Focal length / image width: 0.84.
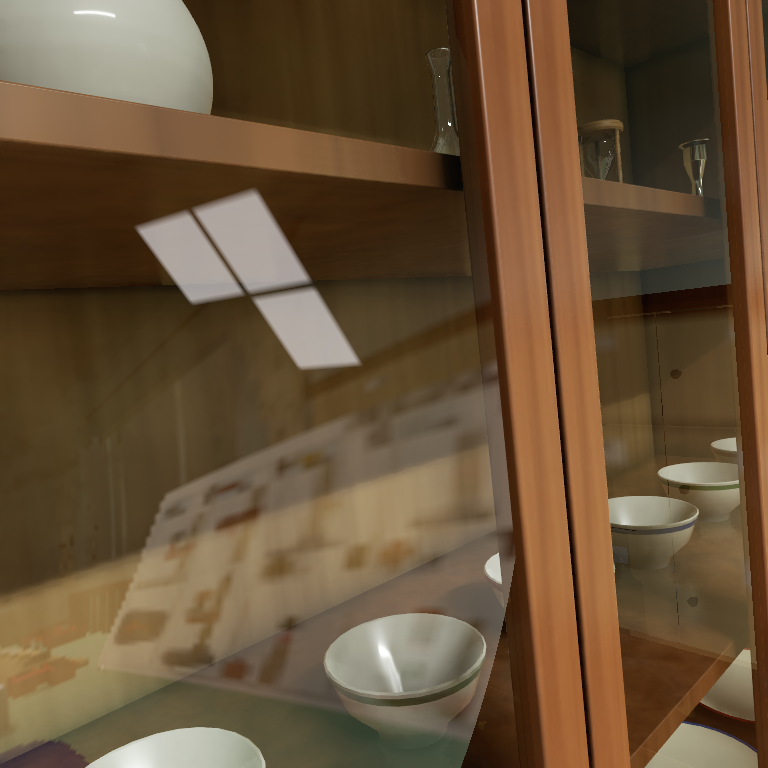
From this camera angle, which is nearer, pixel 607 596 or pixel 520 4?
pixel 520 4

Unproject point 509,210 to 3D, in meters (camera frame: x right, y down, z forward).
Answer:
(0.053, -0.073, 0.274)

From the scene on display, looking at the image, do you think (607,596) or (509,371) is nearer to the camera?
(509,371)

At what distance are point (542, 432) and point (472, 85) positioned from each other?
0.149 metres

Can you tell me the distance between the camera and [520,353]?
278 mm

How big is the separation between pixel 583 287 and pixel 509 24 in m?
0.121

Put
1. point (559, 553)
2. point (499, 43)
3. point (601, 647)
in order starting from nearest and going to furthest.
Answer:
point (499, 43) < point (559, 553) < point (601, 647)

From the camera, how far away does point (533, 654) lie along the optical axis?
28.3 cm

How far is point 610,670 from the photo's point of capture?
32.6 cm

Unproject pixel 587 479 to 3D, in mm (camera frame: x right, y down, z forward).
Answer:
(98, 46, 314)

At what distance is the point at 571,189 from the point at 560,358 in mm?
81

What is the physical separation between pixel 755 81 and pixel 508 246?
36.1 cm

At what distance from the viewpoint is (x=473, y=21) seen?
26.2 centimetres

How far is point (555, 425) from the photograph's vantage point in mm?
295

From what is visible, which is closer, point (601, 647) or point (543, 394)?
point (543, 394)

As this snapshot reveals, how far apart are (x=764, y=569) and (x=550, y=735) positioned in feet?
0.972

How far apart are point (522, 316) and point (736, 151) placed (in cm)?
30.4

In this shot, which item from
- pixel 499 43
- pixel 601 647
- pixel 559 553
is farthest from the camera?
pixel 601 647

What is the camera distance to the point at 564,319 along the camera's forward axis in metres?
0.302

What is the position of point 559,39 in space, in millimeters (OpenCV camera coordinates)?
(82, -161, 303)

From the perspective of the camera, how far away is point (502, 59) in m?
0.272

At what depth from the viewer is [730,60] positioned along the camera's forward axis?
0.463 meters

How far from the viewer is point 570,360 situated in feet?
1.001
